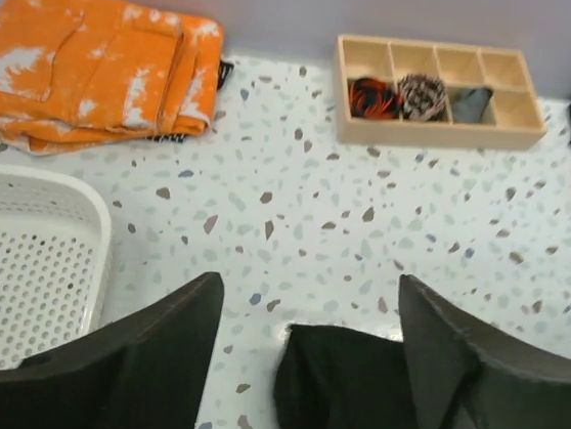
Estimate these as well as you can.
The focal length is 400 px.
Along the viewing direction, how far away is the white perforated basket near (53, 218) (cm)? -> Roughly 45.9 centimeters.
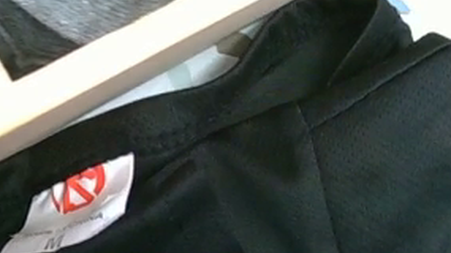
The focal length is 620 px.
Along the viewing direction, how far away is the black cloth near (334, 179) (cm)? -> Roughly 15.7 centimeters.
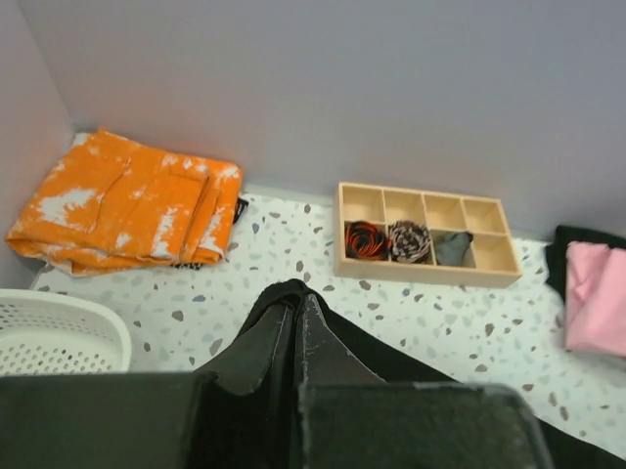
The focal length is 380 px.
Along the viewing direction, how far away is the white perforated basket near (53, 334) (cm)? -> Roughly 50.8 centimeters.
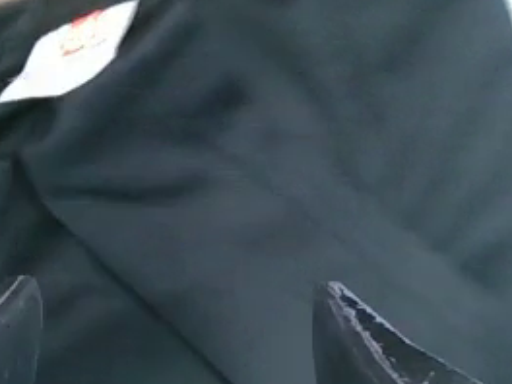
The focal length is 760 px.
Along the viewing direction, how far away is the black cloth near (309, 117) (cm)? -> Roughly 21.6 centimeters.
